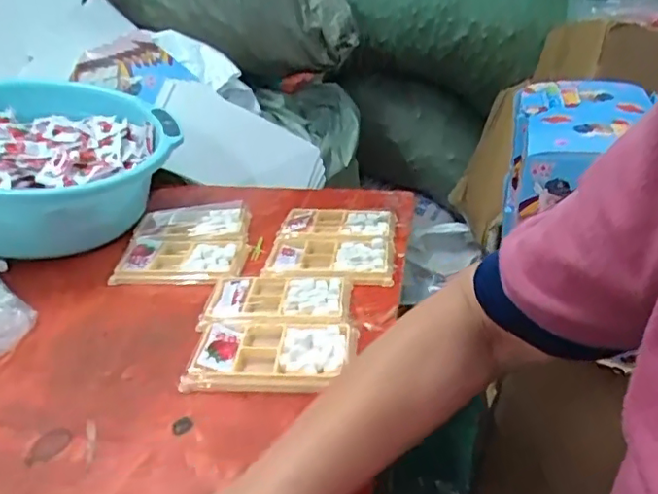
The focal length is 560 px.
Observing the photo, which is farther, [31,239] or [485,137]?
[485,137]

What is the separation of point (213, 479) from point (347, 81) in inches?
34.05

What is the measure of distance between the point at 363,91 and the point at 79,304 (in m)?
0.769

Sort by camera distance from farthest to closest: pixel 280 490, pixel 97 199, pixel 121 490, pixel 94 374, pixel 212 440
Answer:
pixel 97 199 > pixel 94 374 > pixel 212 440 > pixel 121 490 > pixel 280 490

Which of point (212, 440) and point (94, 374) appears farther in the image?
point (94, 374)

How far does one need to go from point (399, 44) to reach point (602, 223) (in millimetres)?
947

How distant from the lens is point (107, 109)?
0.743m

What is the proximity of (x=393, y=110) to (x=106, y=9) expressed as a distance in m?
0.618

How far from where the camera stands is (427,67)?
4.023 ft

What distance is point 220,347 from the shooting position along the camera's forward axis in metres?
0.468

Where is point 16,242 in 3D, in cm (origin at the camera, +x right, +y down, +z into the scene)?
(-34.0, -0.5, 61.0)

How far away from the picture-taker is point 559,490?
0.664 meters

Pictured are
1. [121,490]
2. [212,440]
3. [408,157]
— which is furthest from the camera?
[408,157]

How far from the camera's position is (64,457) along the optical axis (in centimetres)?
38.8

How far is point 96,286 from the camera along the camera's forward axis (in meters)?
0.584

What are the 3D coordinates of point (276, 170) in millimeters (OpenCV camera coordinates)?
(-87, -127, 933)

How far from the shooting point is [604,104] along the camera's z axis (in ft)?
2.349

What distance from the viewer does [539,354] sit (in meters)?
0.352

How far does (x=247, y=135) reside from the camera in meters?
0.876

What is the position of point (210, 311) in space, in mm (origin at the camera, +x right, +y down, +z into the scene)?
(-108, 59, 512)

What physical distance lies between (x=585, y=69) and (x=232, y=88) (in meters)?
0.581

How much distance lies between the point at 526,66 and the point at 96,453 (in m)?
1.109

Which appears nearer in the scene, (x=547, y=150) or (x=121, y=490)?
(x=121, y=490)
